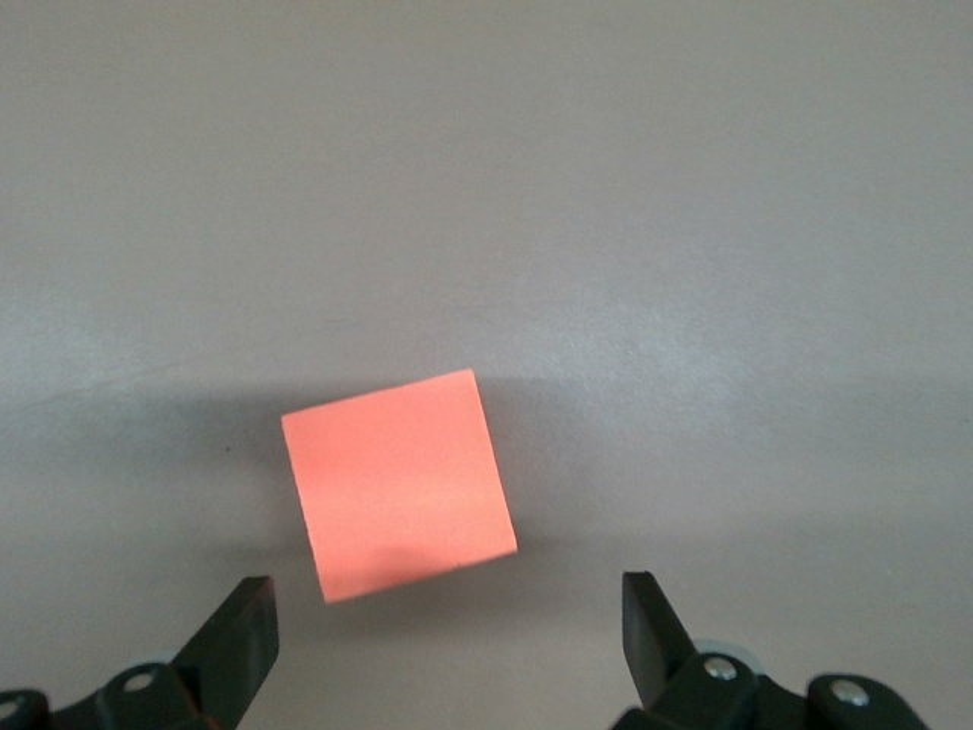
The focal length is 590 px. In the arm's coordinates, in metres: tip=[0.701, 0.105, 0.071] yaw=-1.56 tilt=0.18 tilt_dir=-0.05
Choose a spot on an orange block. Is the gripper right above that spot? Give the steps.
Orange block: pixel (403, 505)
Where the gripper would land: (453, 568)
Gap right in the picture ≈ -0.014 m
Gap up in the picture ≈ 0.019 m
Picture right, in the arm's axes = (cos(yaw), sin(yaw)) = (cos(-1.56), sin(-1.56)) = (0.011, -1.000)
Picture up, in the arm's axes = (-sin(yaw), cos(yaw)) = (1.000, 0.011)
Move = gap right × picture right + gap up × picture up = -0.014 × (0.011, -1.000) + 0.019 × (1.000, 0.011) = (0.019, 0.014) m
New position = tip + move = (0.701, 0.105) + (0.019, 0.014) = (0.720, 0.119) m
Distance to move = √(0.019² + 0.014²) = 0.024 m
Lined up (within 0.02 m)? 0.024 ≥ 0.02, so no
